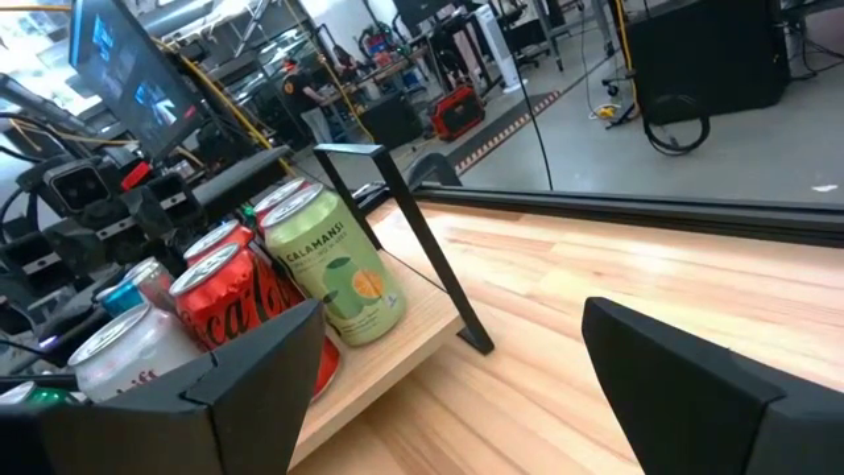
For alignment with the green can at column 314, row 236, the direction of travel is left.
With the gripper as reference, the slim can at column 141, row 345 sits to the left.
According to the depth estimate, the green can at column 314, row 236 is thirty centimetres from the camera.
